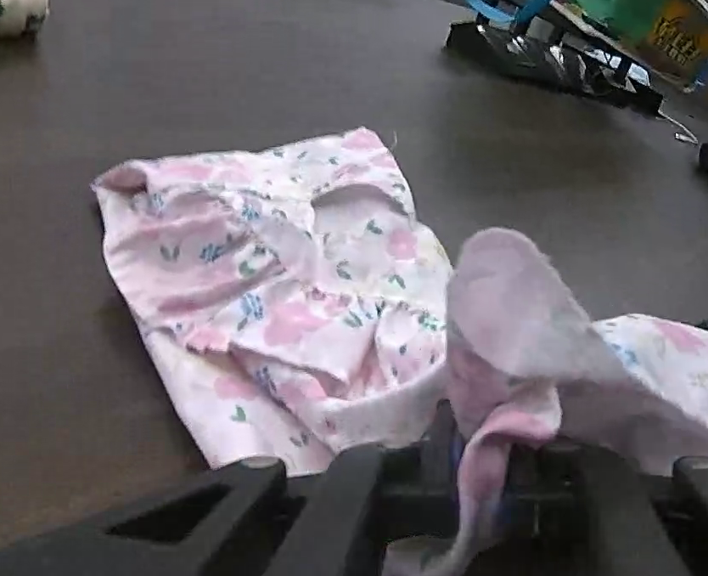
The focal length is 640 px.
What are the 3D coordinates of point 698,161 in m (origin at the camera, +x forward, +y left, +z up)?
(0.915, -0.561, 0.210)

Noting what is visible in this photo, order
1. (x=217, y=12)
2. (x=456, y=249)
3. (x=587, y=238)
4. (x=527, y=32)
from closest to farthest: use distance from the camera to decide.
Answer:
(x=456, y=249) → (x=587, y=238) → (x=217, y=12) → (x=527, y=32)

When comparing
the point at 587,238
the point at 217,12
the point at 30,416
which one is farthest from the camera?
the point at 217,12

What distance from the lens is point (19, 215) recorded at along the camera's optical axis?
0.257 metres

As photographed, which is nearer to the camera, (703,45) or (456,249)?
(456,249)

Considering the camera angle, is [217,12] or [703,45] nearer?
[217,12]

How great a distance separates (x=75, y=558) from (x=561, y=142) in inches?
26.71

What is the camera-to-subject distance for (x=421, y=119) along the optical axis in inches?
21.80

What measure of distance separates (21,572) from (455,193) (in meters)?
0.399

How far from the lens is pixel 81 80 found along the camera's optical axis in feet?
1.314

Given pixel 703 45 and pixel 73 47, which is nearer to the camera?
pixel 73 47

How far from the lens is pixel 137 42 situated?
1.640ft

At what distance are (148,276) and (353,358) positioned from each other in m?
0.085

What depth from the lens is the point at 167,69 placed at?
18.33 inches

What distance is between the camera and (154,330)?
0.695 feet

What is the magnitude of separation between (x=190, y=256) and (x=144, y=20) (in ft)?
1.443

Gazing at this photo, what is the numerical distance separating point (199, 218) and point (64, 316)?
0.210 ft

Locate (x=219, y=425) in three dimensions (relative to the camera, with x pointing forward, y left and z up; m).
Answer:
(0.183, 0.041, -0.040)

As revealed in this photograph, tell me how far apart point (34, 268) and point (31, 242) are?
1.9cm

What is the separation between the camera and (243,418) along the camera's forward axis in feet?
0.611

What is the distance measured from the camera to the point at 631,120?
989mm

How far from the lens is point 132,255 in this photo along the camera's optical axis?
22.9 centimetres

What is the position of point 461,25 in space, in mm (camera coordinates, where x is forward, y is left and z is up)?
(918, -157, 410)
